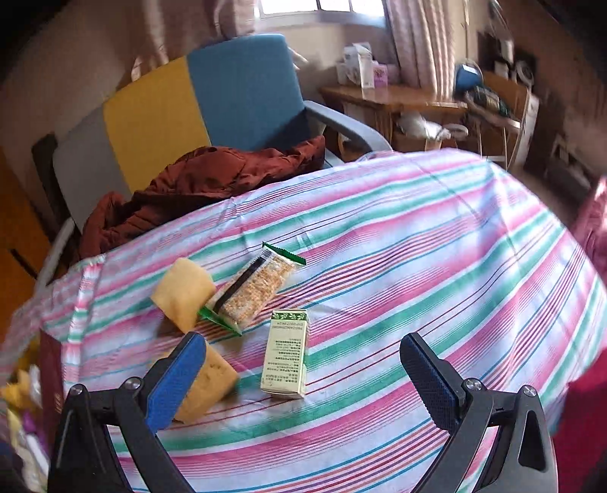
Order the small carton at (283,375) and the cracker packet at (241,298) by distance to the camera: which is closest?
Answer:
Pretty sure it's the small carton.
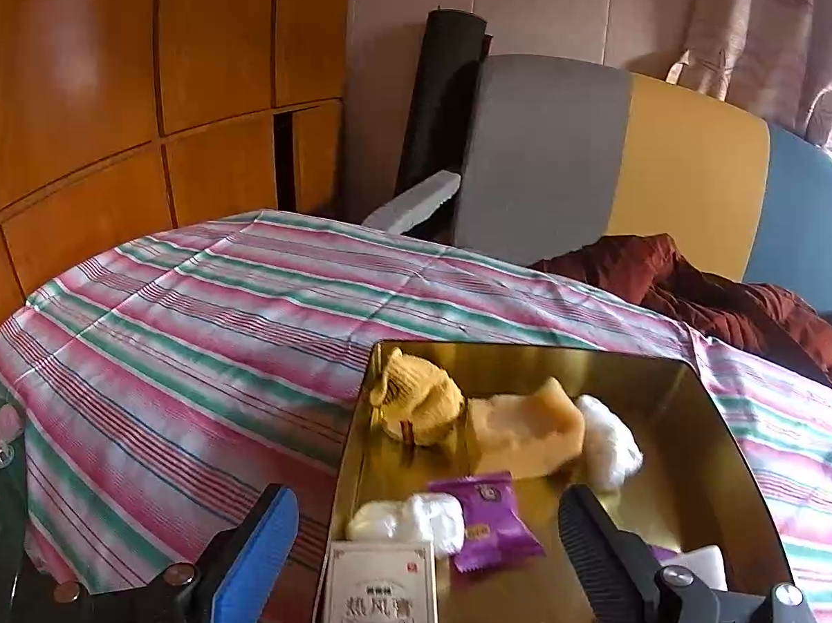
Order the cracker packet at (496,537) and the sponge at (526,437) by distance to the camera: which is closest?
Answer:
Pretty sure it's the cracker packet.
